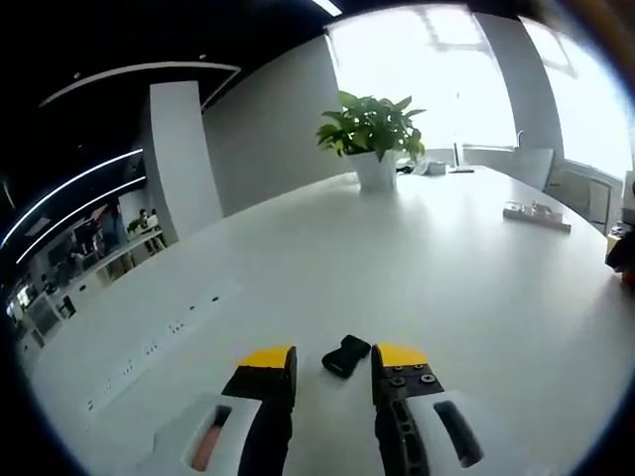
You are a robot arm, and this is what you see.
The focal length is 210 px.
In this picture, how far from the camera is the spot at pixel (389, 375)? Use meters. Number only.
0.073
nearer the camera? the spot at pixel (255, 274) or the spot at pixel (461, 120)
spot at pixel (255, 274)
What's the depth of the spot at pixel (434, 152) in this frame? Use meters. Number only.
1.627
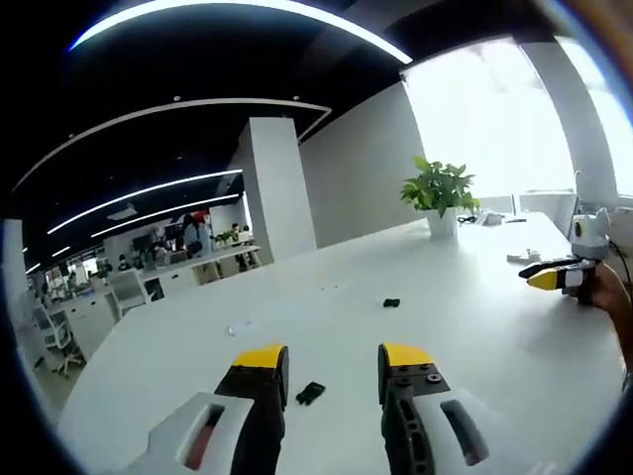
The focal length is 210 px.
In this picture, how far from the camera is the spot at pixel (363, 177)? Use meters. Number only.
2.900
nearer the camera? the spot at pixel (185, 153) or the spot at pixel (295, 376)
spot at pixel (295, 376)
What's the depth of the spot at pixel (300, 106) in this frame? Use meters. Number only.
2.590
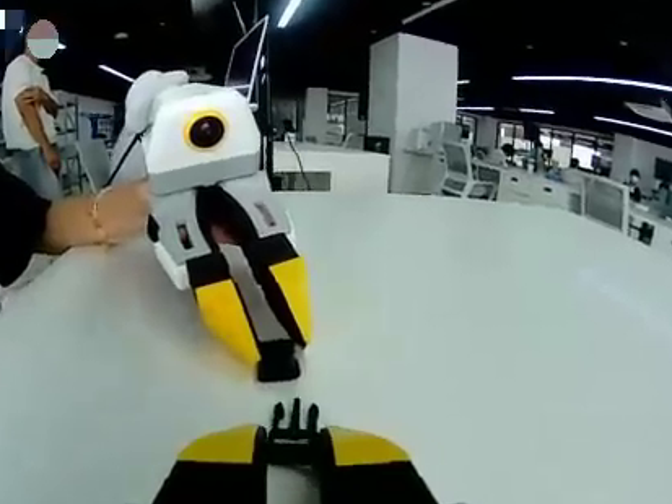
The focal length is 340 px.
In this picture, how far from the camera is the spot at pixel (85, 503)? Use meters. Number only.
0.088
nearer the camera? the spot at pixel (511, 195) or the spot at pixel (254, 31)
spot at pixel (254, 31)
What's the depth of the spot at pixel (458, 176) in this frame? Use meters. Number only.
2.945
